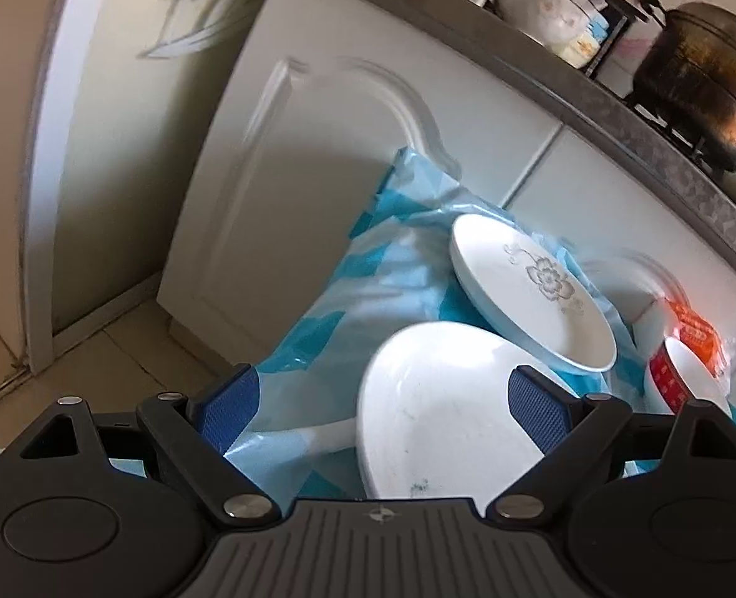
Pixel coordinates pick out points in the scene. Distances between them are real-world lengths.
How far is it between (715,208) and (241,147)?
571mm

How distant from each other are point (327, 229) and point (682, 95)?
51.3 centimetres

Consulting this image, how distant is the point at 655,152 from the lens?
385mm

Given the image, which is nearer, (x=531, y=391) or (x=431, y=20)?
(x=531, y=391)

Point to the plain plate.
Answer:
[444, 414]

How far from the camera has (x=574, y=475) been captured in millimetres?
67

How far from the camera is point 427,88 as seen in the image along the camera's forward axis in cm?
45.0

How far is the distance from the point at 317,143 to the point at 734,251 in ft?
1.68

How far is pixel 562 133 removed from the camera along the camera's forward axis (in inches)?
17.07

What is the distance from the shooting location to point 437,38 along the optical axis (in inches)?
16.38

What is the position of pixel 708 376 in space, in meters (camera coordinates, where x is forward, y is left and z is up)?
(0.388, -0.356, -0.092)

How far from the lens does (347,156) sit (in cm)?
51.0

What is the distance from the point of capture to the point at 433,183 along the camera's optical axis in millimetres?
395

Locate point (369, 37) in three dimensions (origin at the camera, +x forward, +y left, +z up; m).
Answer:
(0.442, 0.002, 0.279)

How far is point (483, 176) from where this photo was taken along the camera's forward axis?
1.569ft

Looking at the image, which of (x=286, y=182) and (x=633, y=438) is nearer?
(x=633, y=438)

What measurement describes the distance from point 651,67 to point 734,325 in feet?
1.21

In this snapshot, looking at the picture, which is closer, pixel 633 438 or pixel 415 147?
pixel 633 438
